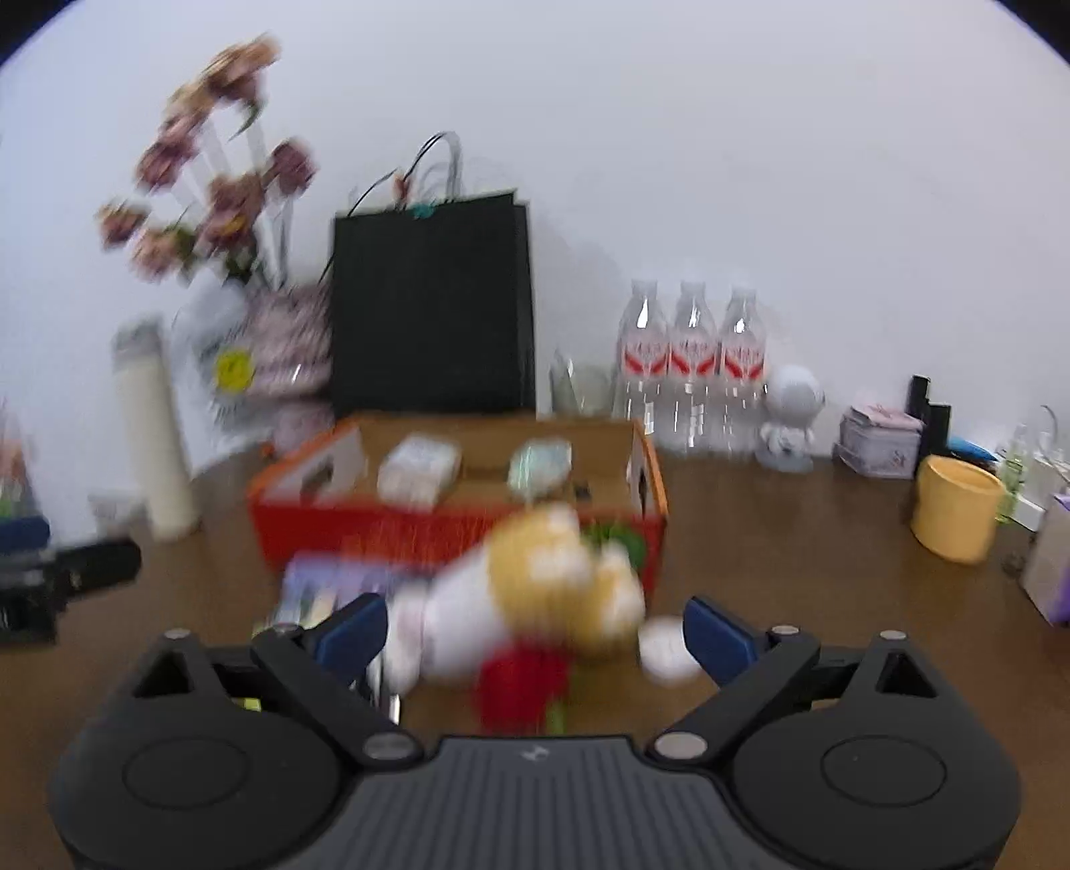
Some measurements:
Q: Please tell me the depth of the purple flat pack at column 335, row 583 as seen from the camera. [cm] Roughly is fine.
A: 33cm
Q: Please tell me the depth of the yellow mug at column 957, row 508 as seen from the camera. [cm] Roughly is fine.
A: 34cm
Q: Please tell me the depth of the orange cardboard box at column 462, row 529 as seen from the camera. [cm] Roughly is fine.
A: 34cm
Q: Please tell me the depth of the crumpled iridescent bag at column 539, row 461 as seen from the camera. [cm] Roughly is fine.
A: 48cm
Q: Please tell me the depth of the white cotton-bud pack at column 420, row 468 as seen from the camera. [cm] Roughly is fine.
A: 48cm
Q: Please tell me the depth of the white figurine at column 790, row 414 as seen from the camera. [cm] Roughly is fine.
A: 56cm
